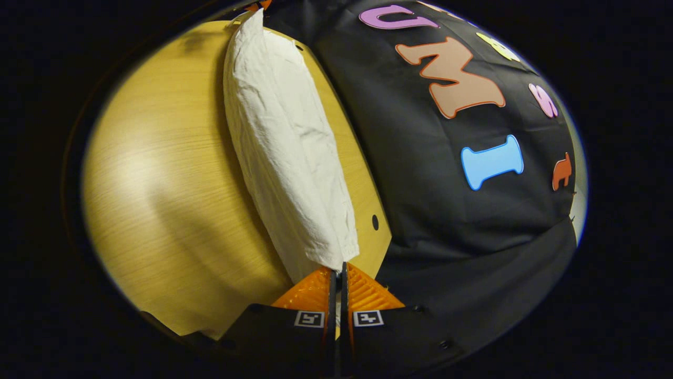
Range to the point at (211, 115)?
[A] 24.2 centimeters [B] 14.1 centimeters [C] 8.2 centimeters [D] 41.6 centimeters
B
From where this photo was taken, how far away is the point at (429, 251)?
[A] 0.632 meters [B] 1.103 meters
A
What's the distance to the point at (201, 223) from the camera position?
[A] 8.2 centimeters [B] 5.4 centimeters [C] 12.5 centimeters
C
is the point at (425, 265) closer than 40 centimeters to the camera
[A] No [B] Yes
A
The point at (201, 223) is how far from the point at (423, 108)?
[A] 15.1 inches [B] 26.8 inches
B
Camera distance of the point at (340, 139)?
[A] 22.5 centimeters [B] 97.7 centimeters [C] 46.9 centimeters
C
